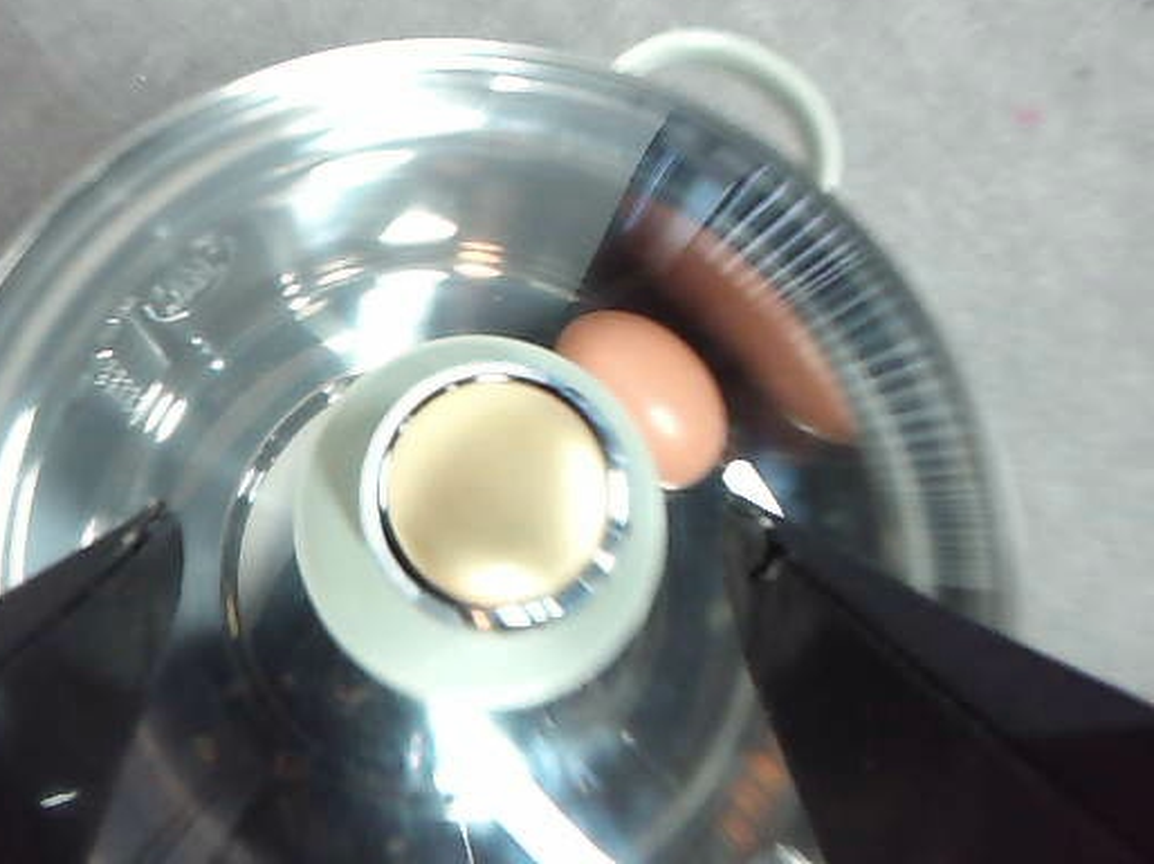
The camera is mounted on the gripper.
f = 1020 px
Which fits the blank to make this true, farther from or closer to: 'the reddish-brown egg seen at 649,389 is ___ the camera than the knob seen at 492,515'?
farther from
With only the camera's flash lighting them and equally reflective surfaces, which should I tell someone will look dimmer, the knob seen at 492,515 or the reddish-brown egg seen at 649,389?
the reddish-brown egg
